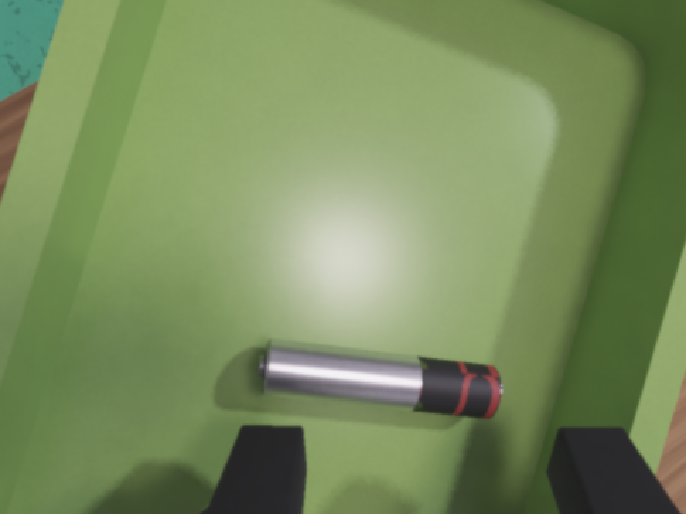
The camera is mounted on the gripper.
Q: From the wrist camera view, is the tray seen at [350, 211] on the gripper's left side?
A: yes
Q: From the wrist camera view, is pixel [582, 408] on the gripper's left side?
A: no
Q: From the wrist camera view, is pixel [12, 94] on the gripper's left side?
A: yes
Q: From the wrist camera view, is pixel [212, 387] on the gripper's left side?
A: yes
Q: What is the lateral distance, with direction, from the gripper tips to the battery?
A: I need to move sideways to line up with the battery, and the move is 0.8 centimetres left.
